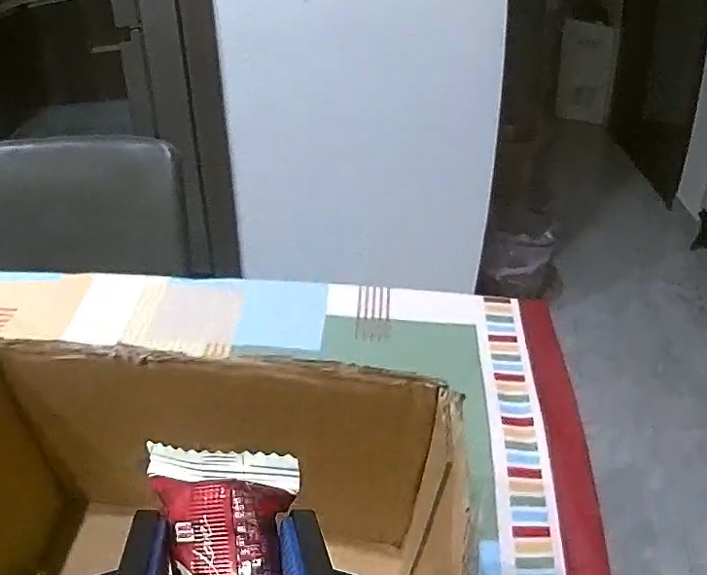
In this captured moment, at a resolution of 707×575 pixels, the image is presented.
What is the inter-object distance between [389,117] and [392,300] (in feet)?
2.628

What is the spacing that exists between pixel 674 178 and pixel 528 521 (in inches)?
101.81

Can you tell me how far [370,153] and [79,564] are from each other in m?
1.132

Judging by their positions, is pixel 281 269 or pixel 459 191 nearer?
pixel 459 191

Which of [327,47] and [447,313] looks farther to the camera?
[327,47]

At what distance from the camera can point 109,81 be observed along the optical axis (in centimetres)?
312.1

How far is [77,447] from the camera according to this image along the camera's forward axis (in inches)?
12.15

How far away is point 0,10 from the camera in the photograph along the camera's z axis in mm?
2491

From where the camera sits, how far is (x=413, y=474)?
294 mm

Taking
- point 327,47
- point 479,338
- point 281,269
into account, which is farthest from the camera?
point 281,269

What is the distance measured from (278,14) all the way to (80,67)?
8.217 feet

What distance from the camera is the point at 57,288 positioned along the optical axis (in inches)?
22.00

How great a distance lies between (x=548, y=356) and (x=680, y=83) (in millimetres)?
2509

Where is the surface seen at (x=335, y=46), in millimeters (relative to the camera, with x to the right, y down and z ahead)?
(-17, -499, 1177)

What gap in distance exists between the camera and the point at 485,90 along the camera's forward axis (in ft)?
3.997

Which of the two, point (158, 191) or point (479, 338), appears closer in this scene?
point (479, 338)

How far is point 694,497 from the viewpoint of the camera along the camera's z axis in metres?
1.245

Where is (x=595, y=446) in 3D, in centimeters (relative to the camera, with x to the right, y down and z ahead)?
(61.5, 36.5, 136.9)

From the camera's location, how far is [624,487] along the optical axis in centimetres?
126.6

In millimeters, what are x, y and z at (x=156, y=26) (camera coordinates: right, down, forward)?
(-442, -646, 1305)

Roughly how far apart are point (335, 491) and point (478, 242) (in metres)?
1.191

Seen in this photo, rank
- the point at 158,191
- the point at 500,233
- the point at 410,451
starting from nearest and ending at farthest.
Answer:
the point at 410,451 < the point at 158,191 < the point at 500,233

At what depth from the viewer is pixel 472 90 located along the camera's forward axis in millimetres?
1220
